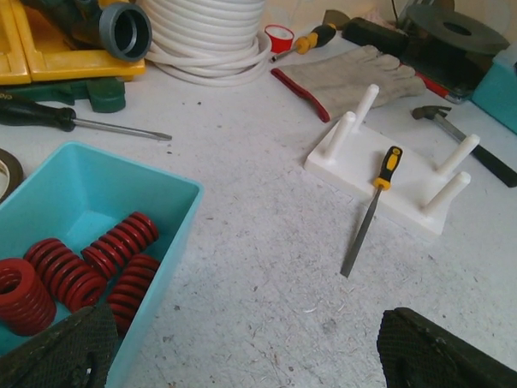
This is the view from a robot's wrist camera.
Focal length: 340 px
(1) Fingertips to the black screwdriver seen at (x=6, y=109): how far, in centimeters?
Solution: Distance is 34.7 centimeters.
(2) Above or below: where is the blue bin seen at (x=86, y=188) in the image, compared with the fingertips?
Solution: In the image, the blue bin seen at (x=86, y=188) is above the fingertips.
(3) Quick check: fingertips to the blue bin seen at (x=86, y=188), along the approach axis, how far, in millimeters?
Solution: Approximately 177 millimeters.
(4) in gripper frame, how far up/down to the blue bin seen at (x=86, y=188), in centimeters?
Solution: The gripper should go 2.9 centimeters down.
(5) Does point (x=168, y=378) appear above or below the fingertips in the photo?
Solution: Point (x=168, y=378) appears below the fingertips in the photo.
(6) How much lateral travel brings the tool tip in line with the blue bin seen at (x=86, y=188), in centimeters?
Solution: Maybe 13.4 centimeters to the left.
